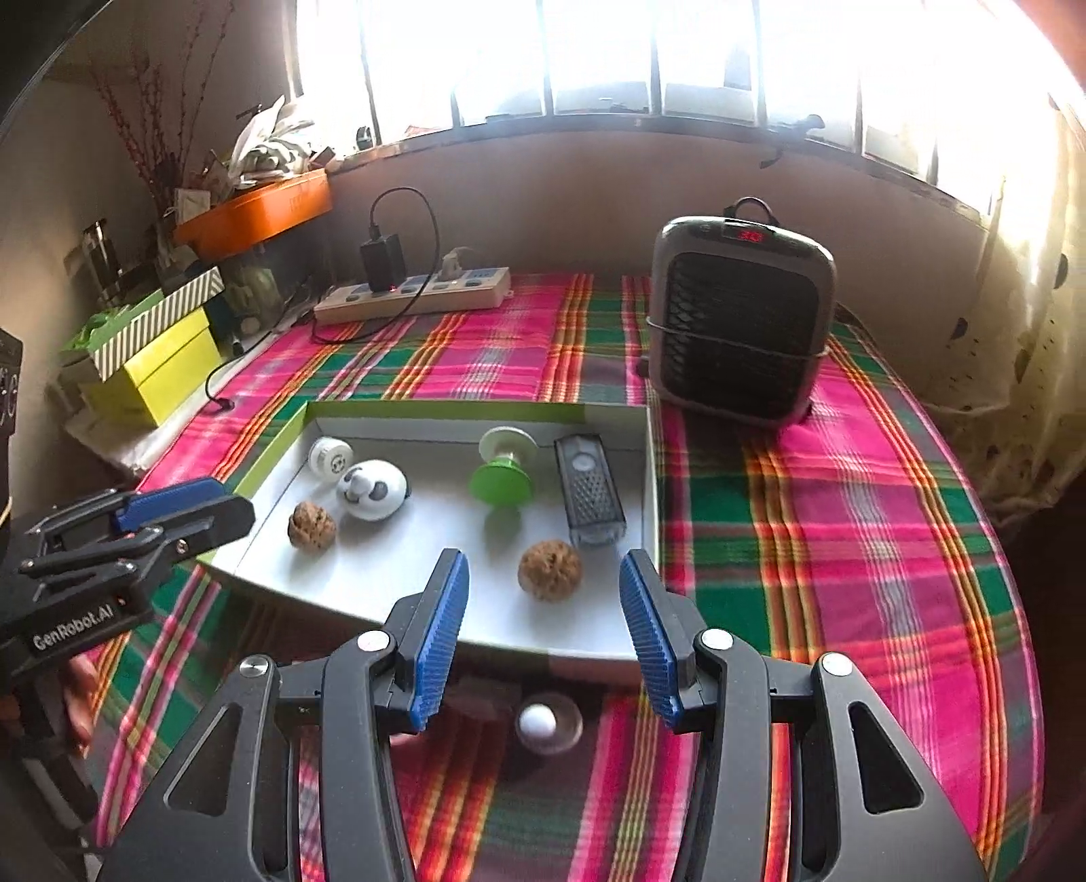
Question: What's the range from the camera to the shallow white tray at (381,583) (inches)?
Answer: The depth is 7.8 in.

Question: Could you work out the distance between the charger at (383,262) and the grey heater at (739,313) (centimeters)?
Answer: I'd say 40.4 cm.

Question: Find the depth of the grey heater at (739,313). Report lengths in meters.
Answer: The grey heater at (739,313) sits about 0.212 m away.

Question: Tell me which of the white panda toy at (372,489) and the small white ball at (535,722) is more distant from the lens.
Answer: the white panda toy

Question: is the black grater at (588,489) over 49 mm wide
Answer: Nope.

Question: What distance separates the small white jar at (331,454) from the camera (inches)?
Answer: The depth is 9.4 in.

